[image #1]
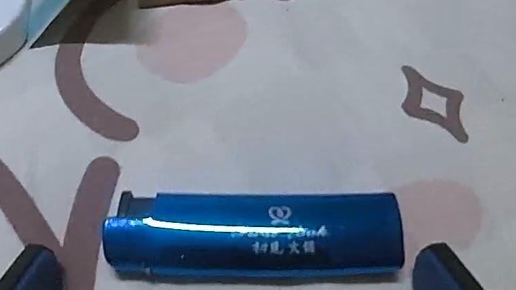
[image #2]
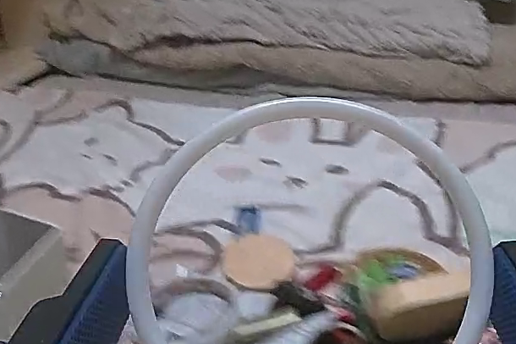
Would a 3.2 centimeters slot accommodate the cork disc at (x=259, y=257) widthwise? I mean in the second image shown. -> no
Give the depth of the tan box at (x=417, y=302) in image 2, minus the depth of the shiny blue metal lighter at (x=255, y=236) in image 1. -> 23 centimeters
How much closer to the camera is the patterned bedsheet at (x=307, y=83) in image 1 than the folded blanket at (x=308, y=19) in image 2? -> 74 centimeters
